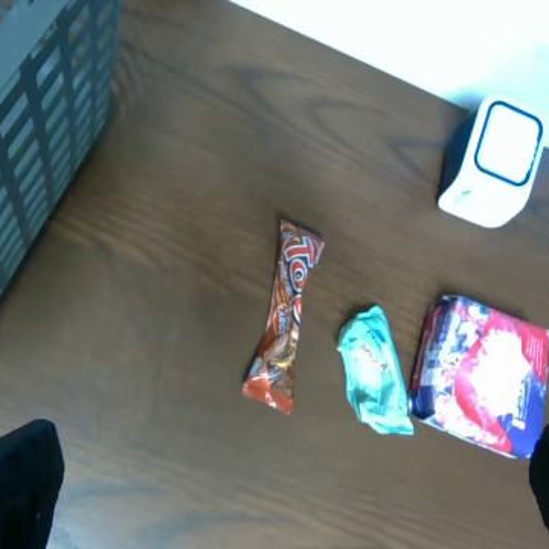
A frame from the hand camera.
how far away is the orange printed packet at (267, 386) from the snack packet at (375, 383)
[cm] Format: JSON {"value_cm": 10.2}
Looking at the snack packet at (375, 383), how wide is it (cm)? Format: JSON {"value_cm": 5.2}
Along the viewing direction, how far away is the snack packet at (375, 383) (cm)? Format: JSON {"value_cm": 46.2}
